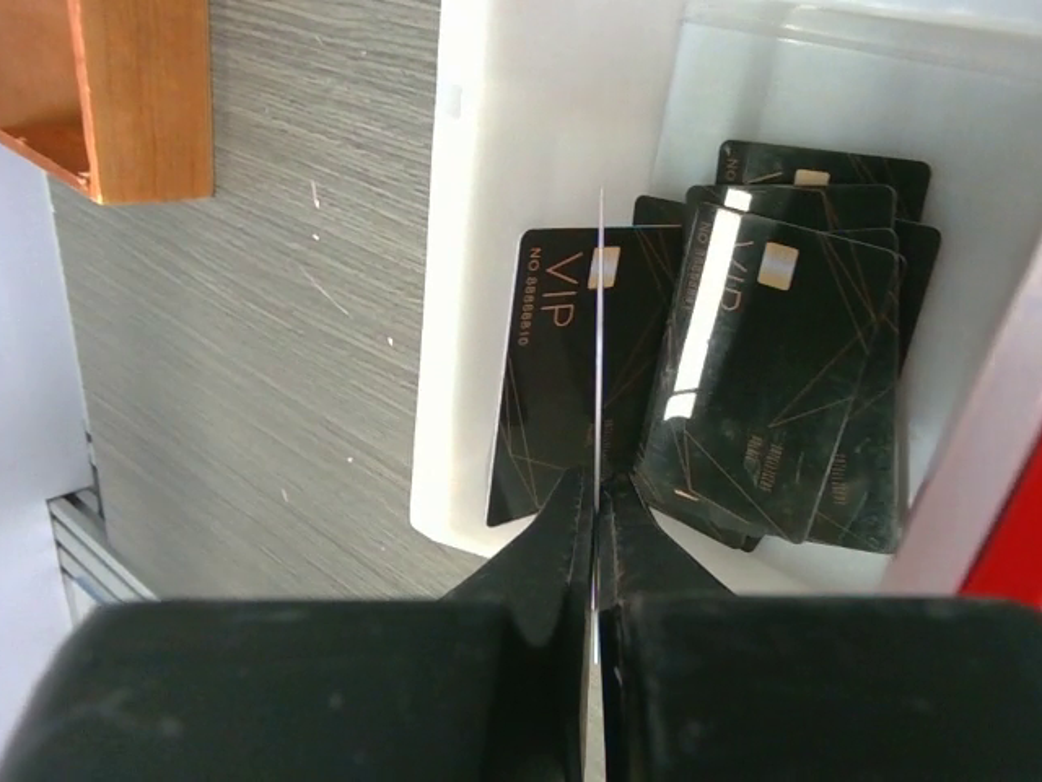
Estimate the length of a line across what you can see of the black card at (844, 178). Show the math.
Actual size ≈ 5.2 cm
Endpoints: (720, 158), (926, 192)
Size in pixels = √((926 − 720)² + (192 − 158)²) = 209 px
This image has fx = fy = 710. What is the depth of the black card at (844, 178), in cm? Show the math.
Depth = focal length × actual size ÷ size in pixels = 710 × 5.2 ÷ 209 = 17.7 cm
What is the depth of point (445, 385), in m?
0.16
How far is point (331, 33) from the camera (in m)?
0.25
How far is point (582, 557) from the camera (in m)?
0.10
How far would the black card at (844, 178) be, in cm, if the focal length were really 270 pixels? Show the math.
Depth = focal length × actual size ÷ size in pixels = 270 × 5.2 ÷ 209 = 6.7 cm
